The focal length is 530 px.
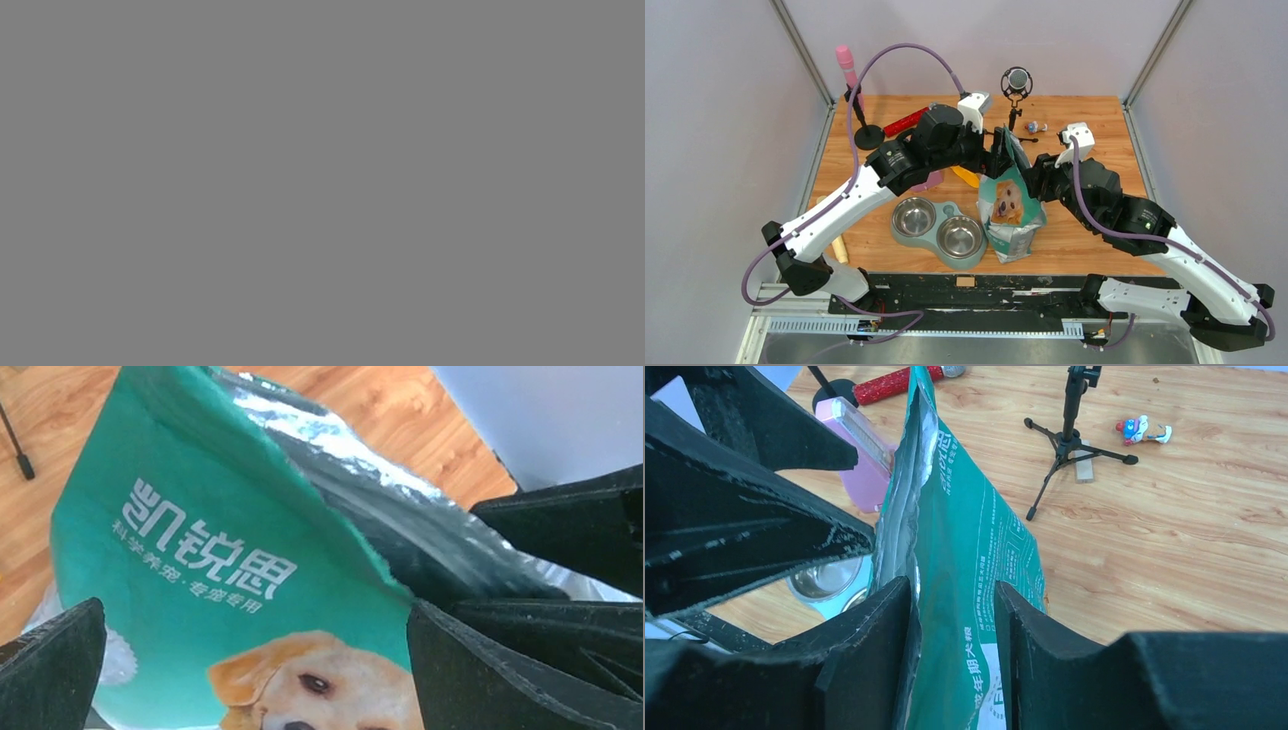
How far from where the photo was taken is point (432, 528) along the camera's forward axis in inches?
5.82

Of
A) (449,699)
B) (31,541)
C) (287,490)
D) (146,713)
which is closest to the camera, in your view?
(449,699)

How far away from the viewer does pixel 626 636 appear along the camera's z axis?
0.460ft

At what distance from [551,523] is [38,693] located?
159mm

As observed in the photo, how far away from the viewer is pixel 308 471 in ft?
0.46

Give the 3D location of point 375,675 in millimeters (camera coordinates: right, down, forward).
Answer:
(19, 47, 198)

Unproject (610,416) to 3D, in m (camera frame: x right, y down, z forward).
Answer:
(0.329, -0.152, 0.649)

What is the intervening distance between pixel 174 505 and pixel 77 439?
1.174ft

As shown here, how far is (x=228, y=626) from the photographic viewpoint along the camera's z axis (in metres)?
0.19

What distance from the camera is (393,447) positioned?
630mm

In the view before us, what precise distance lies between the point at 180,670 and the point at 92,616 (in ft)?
0.29

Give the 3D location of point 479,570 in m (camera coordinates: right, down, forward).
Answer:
(0.044, 0.007, 0.156)

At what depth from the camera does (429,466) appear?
64.8 cm

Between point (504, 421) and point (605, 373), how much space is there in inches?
5.42

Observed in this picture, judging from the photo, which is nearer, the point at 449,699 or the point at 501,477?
the point at 449,699

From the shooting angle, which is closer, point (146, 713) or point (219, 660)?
point (219, 660)

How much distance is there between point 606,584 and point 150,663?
17.6 cm

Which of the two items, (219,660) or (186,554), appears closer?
(186,554)

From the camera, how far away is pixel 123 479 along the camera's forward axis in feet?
0.53

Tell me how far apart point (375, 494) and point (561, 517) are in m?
0.07

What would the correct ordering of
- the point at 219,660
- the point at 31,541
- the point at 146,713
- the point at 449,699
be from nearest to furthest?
the point at 449,699 < the point at 219,660 < the point at 146,713 < the point at 31,541

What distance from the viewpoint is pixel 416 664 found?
146mm

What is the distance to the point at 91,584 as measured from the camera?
19.7cm
